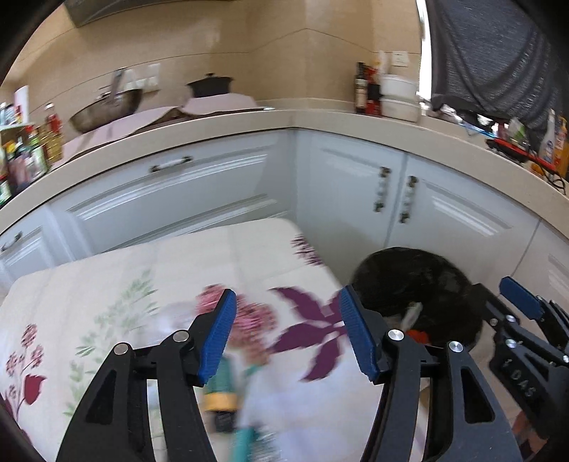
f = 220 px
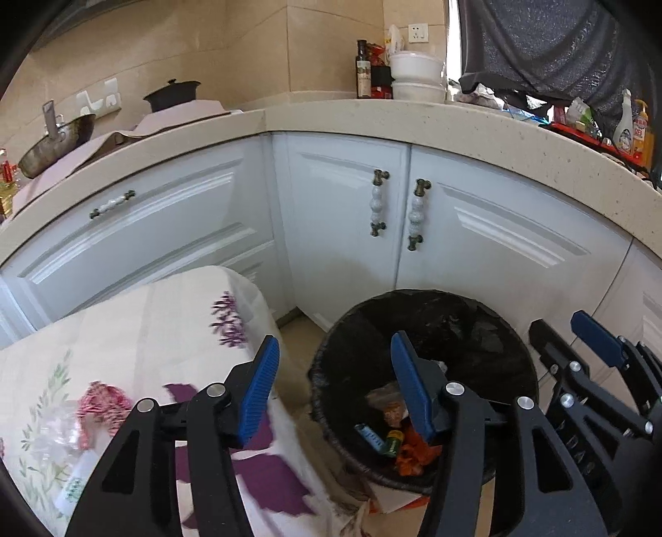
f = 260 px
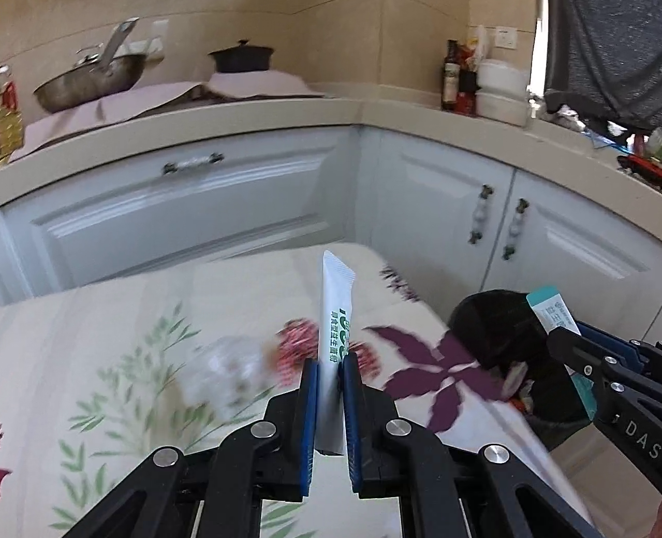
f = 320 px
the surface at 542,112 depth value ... 77.2 centimetres
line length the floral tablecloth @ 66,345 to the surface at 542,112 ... 124.5 centimetres
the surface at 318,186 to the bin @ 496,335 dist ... 51.2 centimetres
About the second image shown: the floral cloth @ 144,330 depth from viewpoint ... 20.6 centimetres
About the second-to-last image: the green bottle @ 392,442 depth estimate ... 28.4 centimetres
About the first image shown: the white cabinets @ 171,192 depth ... 53.6 centimetres
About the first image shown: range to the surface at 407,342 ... 6.8 centimetres
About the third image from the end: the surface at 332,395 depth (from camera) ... 14.5 centimetres
